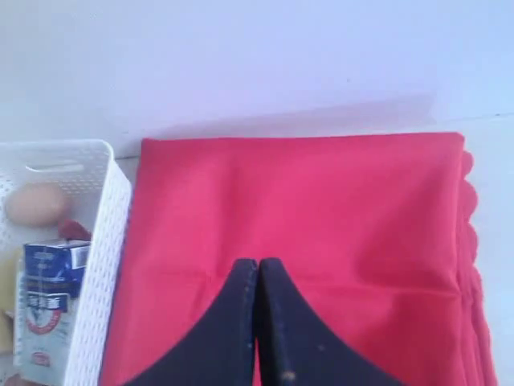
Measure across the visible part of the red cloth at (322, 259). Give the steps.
True size ≈ 27.9 cm
Edge pixels: (123, 259), (475, 259)
Apparent size = 475 - 123 = 352 px
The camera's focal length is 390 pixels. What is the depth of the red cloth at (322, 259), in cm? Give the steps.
Distance from the camera = focal length * true size / apparent size = 390 * 27.9 / 352 = 30.9 cm
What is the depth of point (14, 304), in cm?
30.7
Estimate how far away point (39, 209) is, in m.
0.350
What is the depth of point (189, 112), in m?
0.343
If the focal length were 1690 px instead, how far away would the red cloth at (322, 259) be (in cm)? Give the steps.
Distance from the camera = focal length * true size / apparent size = 1690 * 27.9 / 352 = 134.0 cm
